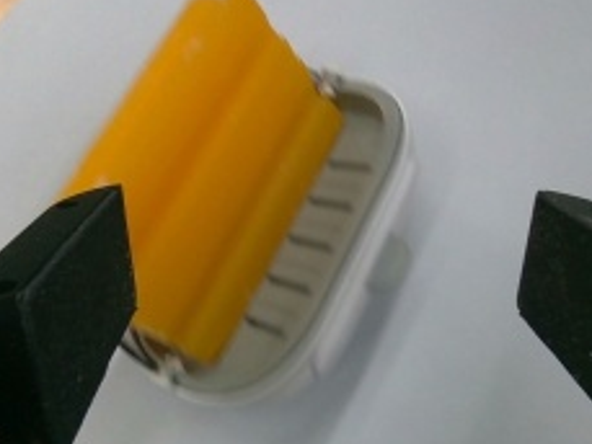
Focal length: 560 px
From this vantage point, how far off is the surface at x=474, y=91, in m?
0.26
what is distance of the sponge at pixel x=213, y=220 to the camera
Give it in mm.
188
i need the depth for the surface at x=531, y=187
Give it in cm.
24
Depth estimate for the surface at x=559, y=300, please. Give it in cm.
9
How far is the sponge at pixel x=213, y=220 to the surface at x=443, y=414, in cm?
12
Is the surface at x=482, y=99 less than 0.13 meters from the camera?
Nope.
